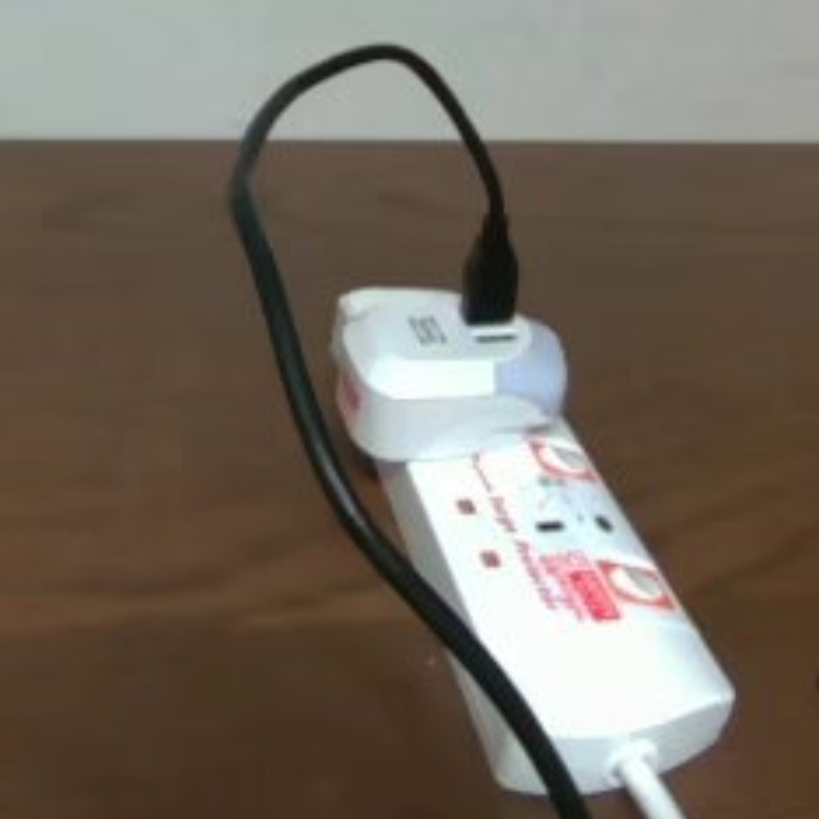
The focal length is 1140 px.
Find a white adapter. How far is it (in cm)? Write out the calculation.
Position in the image: (526, 551)
Edges: (403, 291), (637, 753)
Span in pixels = sqrt((637 - 403)**2 + (753 - 291)**2) = 518 px
Actual span ~ 15.4 cm
Distance from the camera = focal length * actual span / span in pixels = 1140 * 15.4 / 518 = 33.9 cm
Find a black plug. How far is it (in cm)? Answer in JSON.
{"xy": [488, 274], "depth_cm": 36.3}
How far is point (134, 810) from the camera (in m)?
0.275
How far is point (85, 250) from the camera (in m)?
0.516
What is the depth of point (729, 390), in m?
0.453
